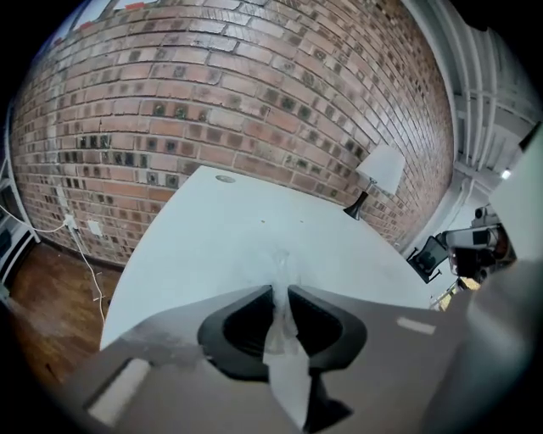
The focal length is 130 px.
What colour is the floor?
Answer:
The floor is brown.
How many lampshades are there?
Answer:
There is one lampshade.
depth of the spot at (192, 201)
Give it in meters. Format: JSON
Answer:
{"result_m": 0.210}
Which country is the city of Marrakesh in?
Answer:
Morocco
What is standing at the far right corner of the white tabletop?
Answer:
a table lamp
